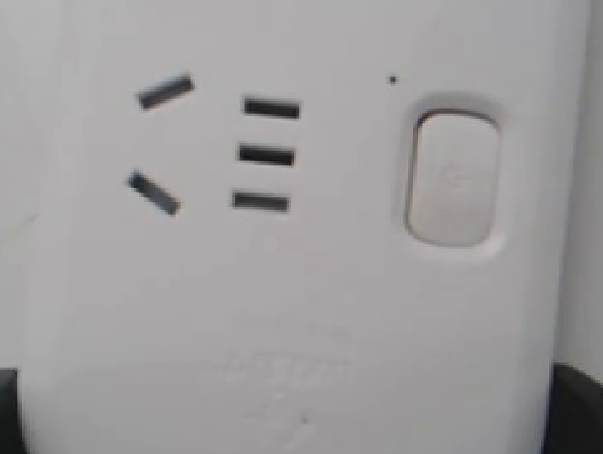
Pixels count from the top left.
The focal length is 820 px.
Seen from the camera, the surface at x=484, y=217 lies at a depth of 10.8 cm.
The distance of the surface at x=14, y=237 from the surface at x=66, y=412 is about 4.8 cm.
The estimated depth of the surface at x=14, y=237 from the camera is 13.9 cm.
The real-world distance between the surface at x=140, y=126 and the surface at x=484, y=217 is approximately 4.6 cm.
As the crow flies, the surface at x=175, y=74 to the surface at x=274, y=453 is 5.0 cm.
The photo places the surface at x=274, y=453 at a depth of 10.4 cm.
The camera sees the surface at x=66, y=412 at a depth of 10.1 cm.
